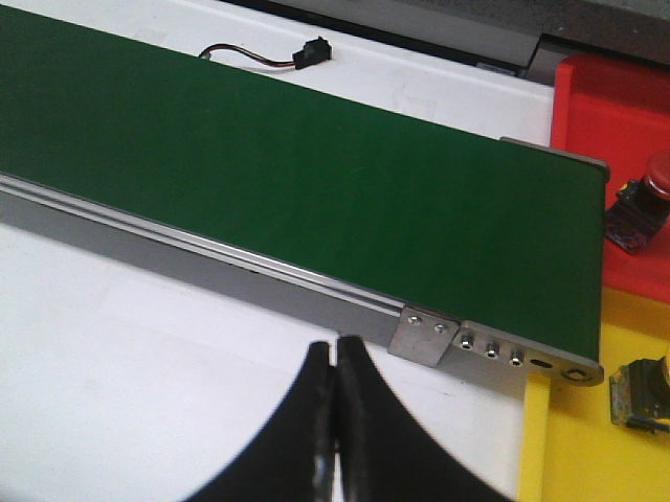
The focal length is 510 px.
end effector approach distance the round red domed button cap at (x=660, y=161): 25.9 cm
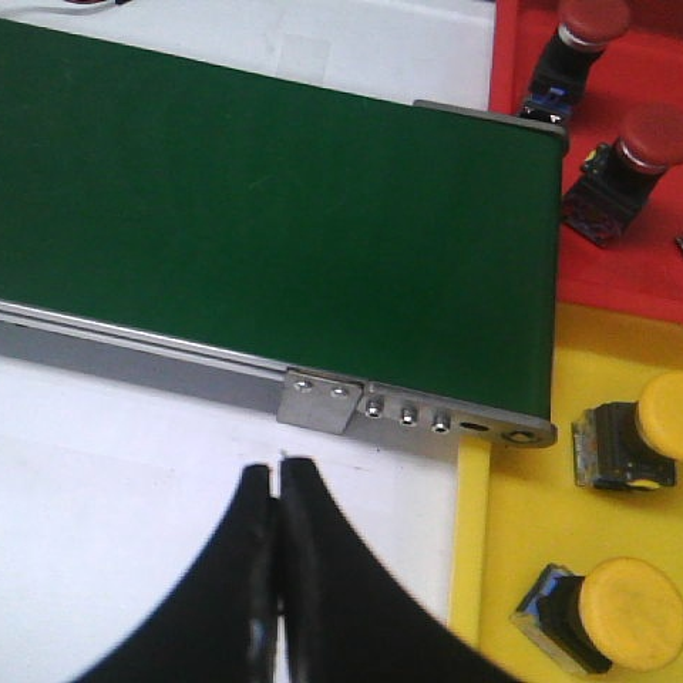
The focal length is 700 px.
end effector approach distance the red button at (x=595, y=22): 30.9 cm
